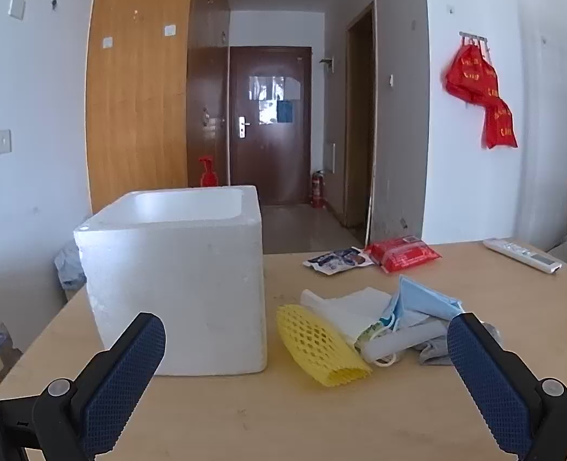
camera-to-point at column 323, row 453 distance: 0.22m
the point at column 449, row 158 depth: 1.65m
depth to the point at column 152, row 141: 1.60m
the point at column 535, row 99 camera distance: 1.57m
relative depth the point at column 360, row 196 wrt the point at column 119, row 16: 1.81m
